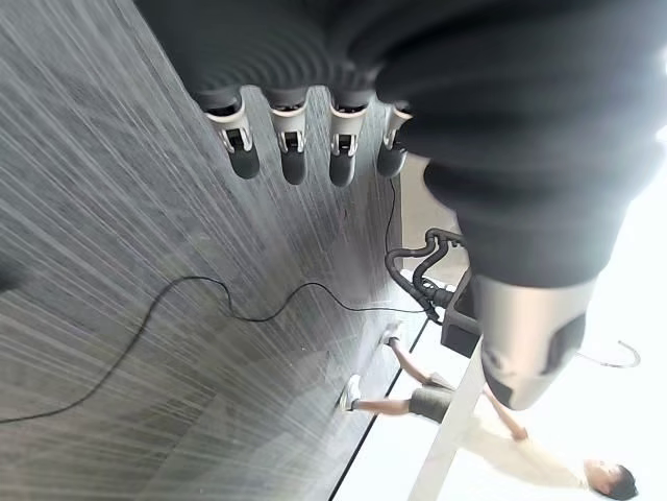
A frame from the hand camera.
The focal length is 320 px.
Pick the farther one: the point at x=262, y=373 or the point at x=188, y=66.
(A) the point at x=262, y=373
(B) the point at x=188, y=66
(A)
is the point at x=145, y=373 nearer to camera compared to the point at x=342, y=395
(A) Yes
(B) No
(A)
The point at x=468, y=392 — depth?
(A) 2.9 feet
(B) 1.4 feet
(A)
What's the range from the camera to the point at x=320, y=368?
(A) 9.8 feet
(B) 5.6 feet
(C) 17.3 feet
(B)
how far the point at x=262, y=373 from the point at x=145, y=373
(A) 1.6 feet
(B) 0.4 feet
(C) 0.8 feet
(A)
